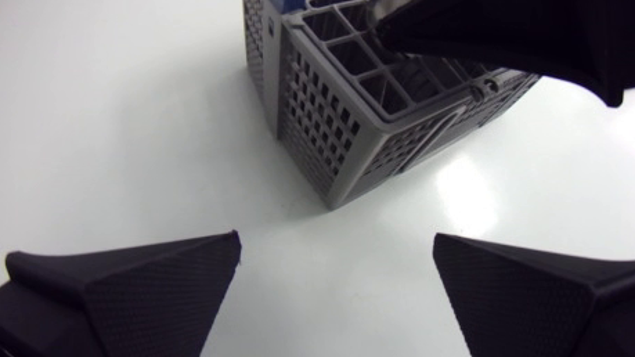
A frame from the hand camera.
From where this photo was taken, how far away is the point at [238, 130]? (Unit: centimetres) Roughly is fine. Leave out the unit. 23
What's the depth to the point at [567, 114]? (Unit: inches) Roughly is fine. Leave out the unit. 12
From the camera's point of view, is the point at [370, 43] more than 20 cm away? No
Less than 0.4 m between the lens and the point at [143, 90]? Yes
